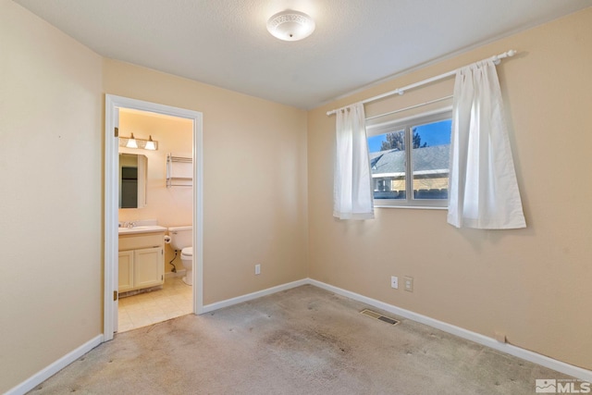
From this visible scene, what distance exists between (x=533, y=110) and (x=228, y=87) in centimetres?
271

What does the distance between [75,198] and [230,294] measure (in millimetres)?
1748

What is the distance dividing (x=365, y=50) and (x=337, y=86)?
2.51 ft

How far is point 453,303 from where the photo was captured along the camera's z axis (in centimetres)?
239

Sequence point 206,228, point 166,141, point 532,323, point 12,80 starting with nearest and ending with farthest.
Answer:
point 12,80
point 532,323
point 206,228
point 166,141

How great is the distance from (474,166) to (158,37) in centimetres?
260

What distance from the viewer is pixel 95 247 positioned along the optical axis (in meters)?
2.26

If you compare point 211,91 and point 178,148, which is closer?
point 211,91

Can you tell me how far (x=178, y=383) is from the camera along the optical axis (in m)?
1.77

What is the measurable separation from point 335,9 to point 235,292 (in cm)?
282

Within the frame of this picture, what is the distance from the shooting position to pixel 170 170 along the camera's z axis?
4.14 m

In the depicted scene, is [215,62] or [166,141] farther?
[166,141]

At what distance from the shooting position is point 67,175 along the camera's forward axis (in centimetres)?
203

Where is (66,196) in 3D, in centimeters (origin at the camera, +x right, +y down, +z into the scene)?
(-168, -1, 202)

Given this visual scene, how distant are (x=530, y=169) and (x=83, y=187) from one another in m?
3.35

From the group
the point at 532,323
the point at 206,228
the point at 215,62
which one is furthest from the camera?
the point at 206,228

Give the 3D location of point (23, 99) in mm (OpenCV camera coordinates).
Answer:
(-1709, -615, 1734)

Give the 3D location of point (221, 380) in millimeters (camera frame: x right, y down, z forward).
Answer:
(-484, 1191, 1797)

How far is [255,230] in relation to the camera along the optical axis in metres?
3.34

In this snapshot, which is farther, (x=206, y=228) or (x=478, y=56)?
(x=206, y=228)

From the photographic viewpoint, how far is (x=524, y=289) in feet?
6.60

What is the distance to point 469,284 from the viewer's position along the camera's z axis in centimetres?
229

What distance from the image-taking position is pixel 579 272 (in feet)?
5.92
